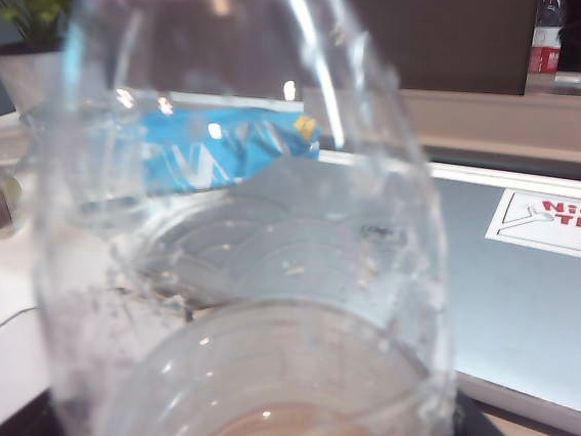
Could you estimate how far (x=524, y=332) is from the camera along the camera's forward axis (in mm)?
247

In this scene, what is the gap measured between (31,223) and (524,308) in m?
0.422

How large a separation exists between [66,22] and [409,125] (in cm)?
47.3

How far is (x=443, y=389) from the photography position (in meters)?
0.221

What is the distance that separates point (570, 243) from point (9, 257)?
43.2 cm

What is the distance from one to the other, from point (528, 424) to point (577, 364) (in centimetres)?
3.7

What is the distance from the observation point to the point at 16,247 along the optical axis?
1.345 ft

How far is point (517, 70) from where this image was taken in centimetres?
53.6

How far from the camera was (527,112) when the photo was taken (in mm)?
519

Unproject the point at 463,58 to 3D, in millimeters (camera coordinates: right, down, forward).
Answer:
(212, -194, 562)

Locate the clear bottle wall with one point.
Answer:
[246, 222]

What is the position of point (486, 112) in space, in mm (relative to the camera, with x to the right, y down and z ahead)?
(230, -125, 542)

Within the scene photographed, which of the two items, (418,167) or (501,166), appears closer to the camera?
(418,167)

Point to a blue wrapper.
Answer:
[215, 149]

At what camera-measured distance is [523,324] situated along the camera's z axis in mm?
251

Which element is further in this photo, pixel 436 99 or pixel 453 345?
pixel 436 99

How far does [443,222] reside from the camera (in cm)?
35.2

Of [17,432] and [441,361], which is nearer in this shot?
[17,432]

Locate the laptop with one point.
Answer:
(541, 304)

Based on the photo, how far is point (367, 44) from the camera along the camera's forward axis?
618mm
